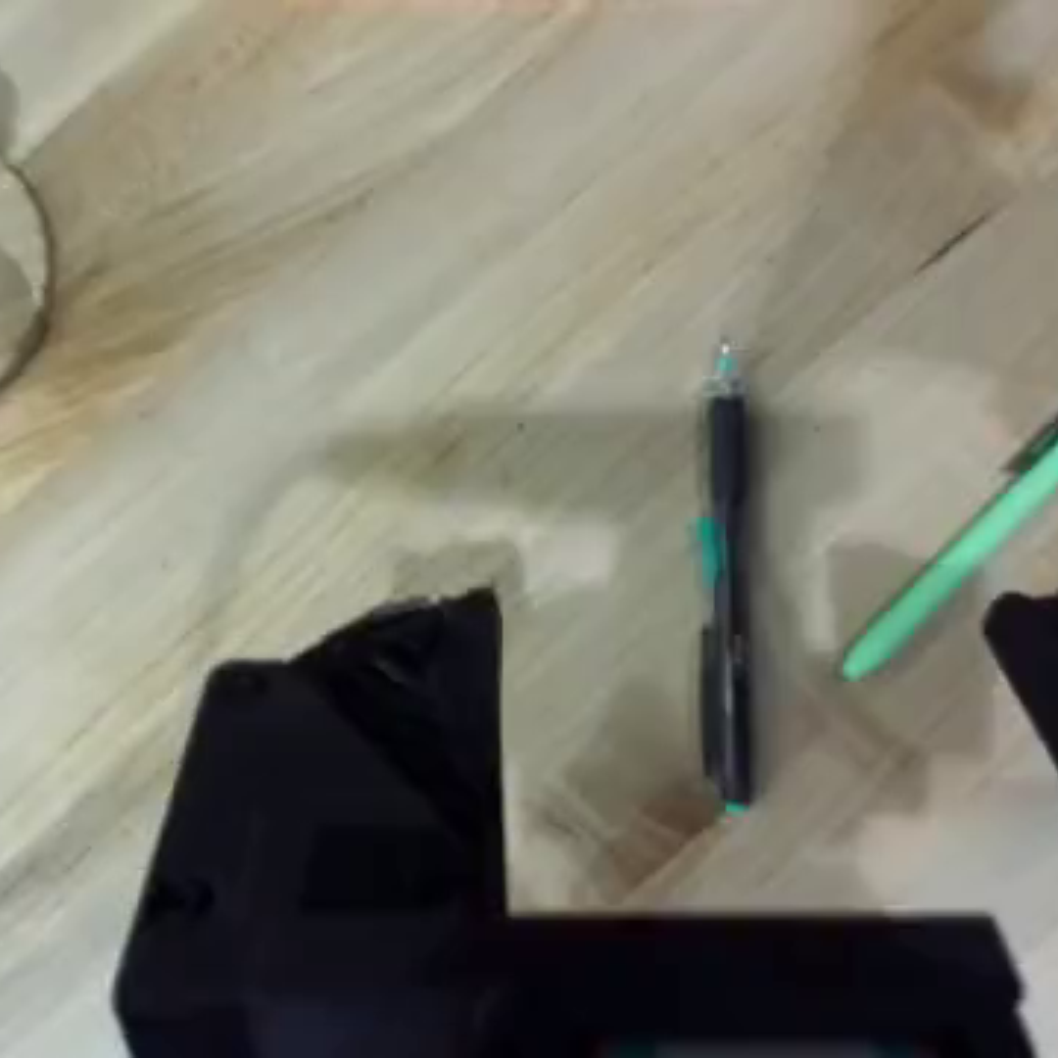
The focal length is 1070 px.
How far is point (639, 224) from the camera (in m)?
0.35
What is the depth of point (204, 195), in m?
0.36
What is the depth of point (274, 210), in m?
0.36
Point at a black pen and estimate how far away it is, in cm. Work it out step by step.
Pixel: (727, 409)
Edges: (720, 348), (728, 809)
Apparent size = sqrt((728 - 720)^2 + (809 - 348)^2) = 461 px
True size ≈ 14.6 cm
Depth = focal length * true size / apparent size = 1070 * 14.6 / 461 = 33.9 cm
